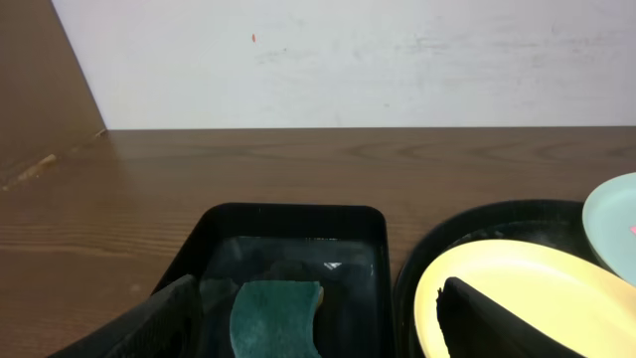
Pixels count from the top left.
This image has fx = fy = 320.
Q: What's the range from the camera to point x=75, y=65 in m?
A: about 0.610 meters
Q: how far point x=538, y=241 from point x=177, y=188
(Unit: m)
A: about 0.456 meters
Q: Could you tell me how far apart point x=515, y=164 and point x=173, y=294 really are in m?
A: about 0.508 meters
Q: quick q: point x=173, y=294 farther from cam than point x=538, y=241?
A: no
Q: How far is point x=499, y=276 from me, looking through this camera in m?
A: about 0.291 meters
